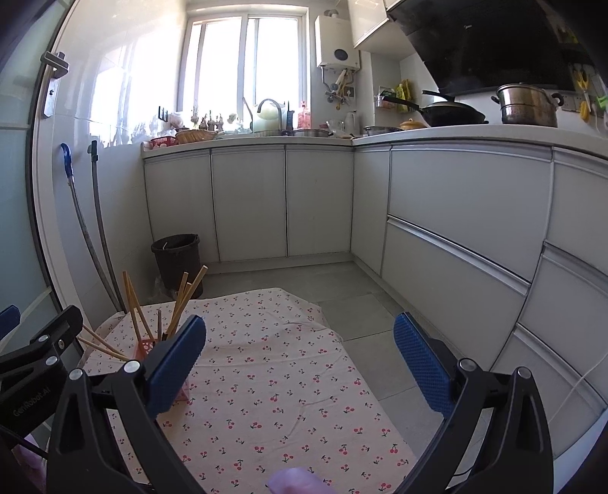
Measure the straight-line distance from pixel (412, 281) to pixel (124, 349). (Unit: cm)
About 100.7 cm.
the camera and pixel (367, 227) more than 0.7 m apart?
yes
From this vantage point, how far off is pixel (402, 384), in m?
Maybe 0.614 m.
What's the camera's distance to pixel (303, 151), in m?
That's 1.207 m.
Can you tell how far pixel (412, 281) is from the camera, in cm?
Estimated at 87.8 cm.
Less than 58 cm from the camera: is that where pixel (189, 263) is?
no
